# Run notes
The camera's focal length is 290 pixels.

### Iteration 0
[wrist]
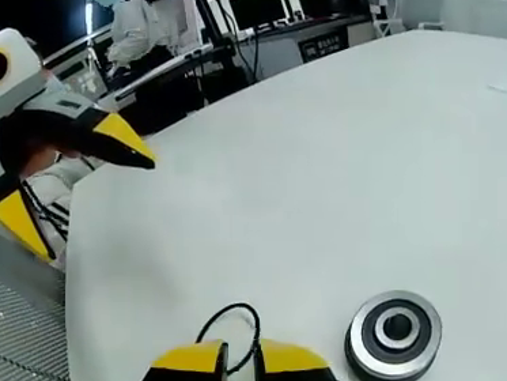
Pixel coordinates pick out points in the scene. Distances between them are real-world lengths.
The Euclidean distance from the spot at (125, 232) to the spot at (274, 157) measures 17.0 centimetres.
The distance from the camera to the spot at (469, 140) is 21.7 centimetres.
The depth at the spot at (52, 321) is 18.7 centimetres.
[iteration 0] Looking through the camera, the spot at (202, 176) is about 31.2 centimetres away.

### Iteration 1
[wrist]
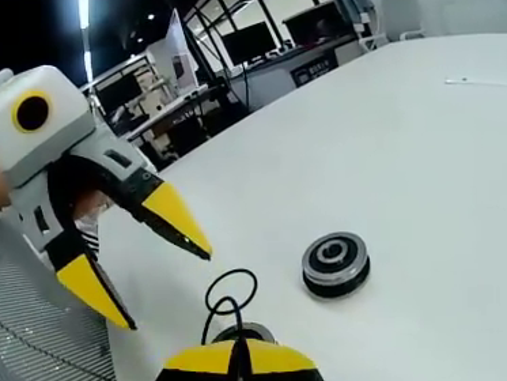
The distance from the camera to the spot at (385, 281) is 15.5 centimetres.
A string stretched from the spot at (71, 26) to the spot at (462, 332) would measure 453.4 centimetres.
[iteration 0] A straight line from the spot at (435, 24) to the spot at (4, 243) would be 254.0 centimetres long.

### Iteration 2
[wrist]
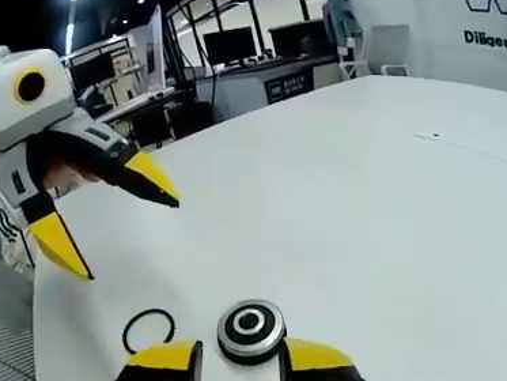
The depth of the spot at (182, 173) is 45.9 centimetres.
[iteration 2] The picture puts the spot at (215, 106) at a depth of 257.6 centimetres.
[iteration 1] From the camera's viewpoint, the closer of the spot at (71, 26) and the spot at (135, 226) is the spot at (135, 226).
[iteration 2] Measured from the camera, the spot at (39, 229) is 13.3 centimetres away.
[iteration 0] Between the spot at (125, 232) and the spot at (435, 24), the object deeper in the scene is the spot at (435, 24).
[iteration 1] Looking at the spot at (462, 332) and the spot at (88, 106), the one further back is the spot at (88, 106).
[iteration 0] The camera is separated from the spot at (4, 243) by 20.4 centimetres.
